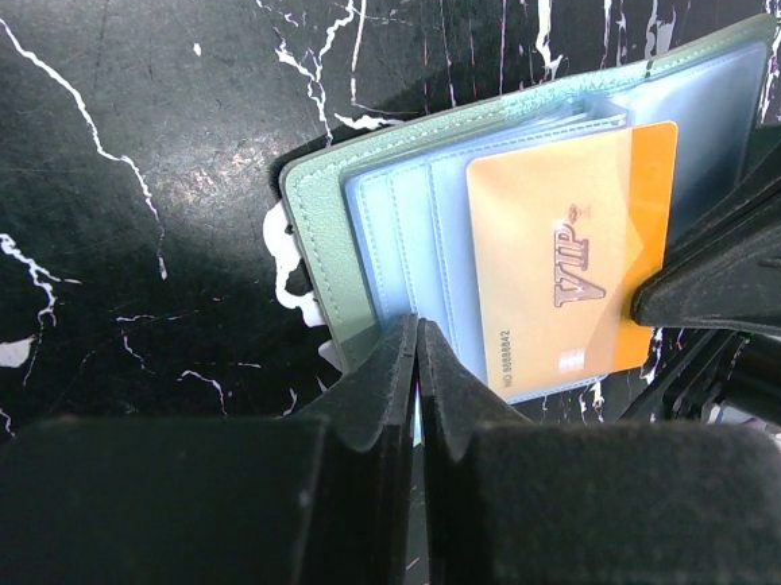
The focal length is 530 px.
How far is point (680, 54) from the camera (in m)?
0.144
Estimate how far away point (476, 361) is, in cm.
16.2
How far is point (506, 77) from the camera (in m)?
0.156
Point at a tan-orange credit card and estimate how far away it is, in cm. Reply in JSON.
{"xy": [568, 214], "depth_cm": 14.0}
